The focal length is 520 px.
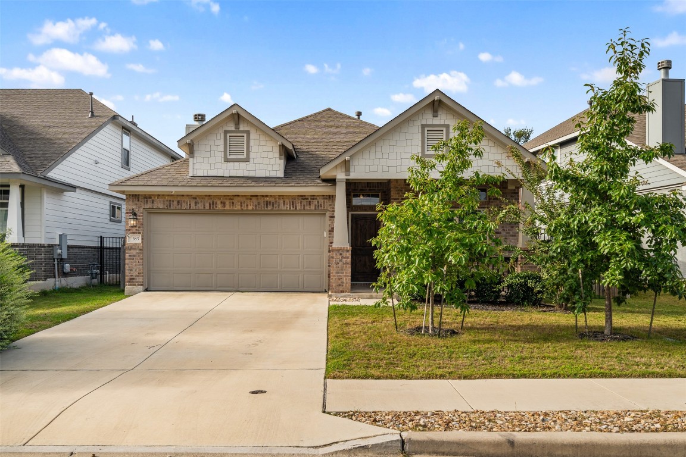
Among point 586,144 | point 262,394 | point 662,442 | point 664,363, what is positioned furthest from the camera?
point 586,144

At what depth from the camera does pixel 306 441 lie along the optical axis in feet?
15.1

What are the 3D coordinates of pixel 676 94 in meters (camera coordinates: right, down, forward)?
(11.12, -4.47, 17.28)

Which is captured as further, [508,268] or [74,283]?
[74,283]

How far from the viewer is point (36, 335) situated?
30.2ft

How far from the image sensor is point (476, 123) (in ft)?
29.2

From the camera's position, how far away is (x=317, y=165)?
15.7 metres

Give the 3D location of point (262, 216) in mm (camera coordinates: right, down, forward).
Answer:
(-2289, -329, 14719)

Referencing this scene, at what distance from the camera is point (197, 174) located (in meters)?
14.9

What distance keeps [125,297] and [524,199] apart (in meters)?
11.1

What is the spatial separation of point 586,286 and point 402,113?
6.94 m

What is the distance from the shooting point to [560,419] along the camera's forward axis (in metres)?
5.06

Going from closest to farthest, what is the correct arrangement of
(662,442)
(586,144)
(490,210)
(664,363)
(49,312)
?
(662,442)
(664,363)
(586,144)
(49,312)
(490,210)

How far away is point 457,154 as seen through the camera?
29.0 ft

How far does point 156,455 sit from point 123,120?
18.0 m

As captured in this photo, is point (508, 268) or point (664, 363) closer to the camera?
point (664, 363)

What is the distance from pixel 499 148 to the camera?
46.2 ft

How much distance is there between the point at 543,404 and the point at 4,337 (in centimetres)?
776

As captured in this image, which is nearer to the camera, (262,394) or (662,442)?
(662,442)

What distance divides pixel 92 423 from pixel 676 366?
731 centimetres

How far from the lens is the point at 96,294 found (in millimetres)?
14742

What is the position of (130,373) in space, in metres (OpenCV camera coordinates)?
(-2.80, 1.91, 6.83)

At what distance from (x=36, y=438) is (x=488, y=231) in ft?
21.7
